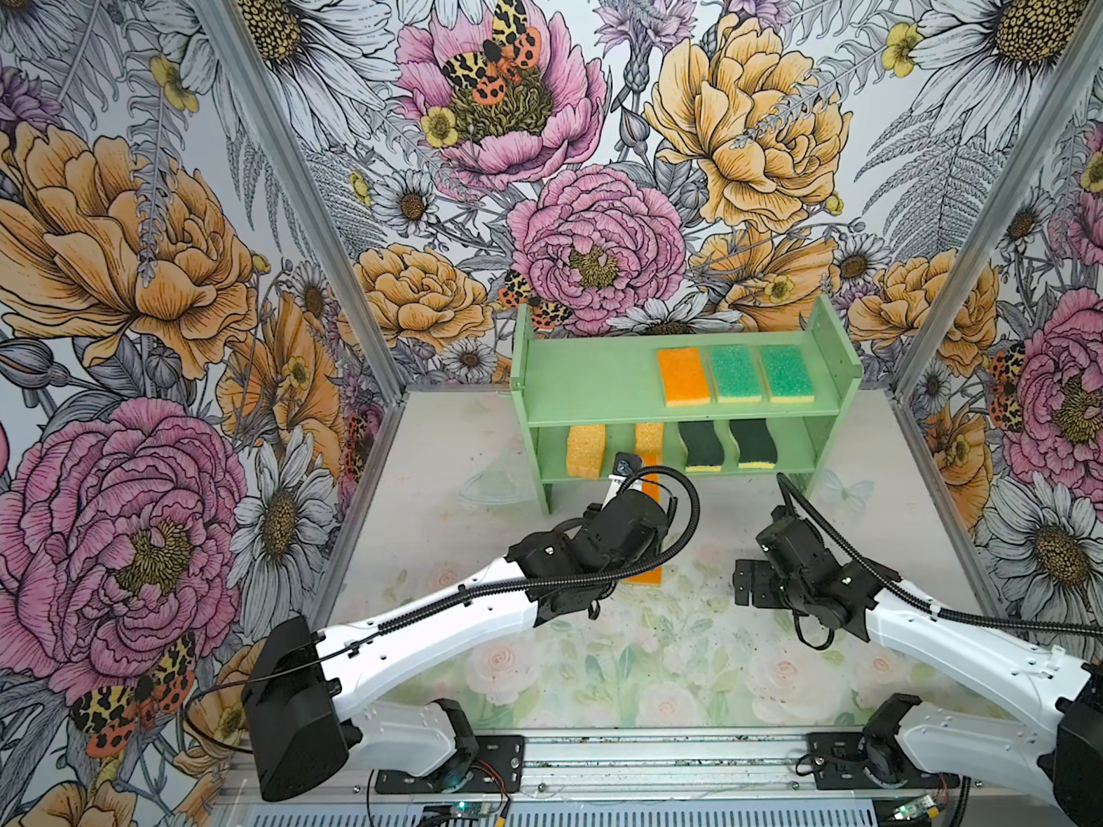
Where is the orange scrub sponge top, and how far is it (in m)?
(685, 383), 0.842 m
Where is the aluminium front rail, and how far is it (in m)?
(595, 763), 0.765 m
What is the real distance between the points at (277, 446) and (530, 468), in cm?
40.7
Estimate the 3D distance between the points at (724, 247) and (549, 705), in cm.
85.7
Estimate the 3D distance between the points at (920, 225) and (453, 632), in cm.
104.5
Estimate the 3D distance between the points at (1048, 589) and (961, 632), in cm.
50.2
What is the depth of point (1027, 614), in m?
0.90
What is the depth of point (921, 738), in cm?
61.1
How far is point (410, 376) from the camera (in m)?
1.27
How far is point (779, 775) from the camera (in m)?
0.75
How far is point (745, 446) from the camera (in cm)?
95.2
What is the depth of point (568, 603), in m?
0.53
